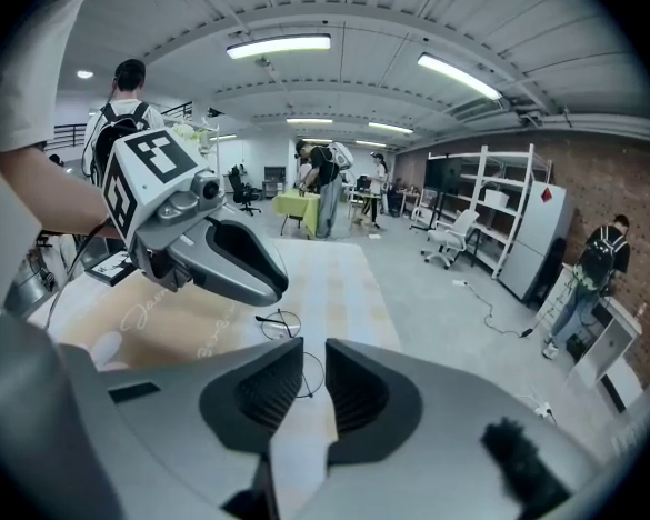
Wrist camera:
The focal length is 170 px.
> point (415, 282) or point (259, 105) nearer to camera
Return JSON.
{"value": "point (415, 282)"}
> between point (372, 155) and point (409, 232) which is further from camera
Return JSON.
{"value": "point (409, 232)"}
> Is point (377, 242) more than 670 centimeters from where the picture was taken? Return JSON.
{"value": false}
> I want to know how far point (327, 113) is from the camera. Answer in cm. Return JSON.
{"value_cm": 377}
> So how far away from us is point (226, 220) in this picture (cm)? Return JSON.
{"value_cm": 16}
